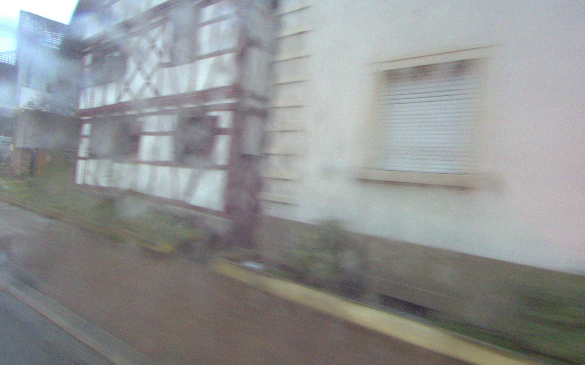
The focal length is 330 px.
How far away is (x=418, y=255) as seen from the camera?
3865 mm

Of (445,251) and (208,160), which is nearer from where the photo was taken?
(445,251)

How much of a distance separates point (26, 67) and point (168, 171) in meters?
15.6

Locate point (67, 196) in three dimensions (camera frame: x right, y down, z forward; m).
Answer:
(-6.34, 0.37, 9.16)

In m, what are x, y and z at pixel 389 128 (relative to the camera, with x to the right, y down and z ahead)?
(1.30, -0.70, 4.42)

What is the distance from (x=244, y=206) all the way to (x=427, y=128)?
3.53 metres

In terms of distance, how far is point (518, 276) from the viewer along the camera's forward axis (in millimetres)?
3236

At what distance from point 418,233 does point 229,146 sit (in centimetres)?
401

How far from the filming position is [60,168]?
40.0 ft

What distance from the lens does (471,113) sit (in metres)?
3.81

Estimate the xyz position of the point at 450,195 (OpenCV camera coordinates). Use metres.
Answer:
(1.81, 0.15, 3.78)

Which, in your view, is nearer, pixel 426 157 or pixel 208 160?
pixel 426 157

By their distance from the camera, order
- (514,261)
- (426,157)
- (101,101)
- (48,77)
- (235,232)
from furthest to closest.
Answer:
(48,77) → (101,101) → (235,232) → (426,157) → (514,261)

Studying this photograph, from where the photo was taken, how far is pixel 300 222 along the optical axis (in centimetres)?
501

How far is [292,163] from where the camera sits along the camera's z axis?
5.17 m

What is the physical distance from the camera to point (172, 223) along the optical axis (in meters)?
6.63

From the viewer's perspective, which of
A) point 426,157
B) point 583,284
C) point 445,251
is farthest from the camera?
point 426,157

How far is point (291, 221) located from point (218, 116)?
2.93 meters

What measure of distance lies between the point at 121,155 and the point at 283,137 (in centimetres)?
614

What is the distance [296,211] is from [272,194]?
0.55m

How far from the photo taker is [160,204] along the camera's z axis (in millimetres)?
7371

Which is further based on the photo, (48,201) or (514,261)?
(48,201)

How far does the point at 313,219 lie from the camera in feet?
15.9
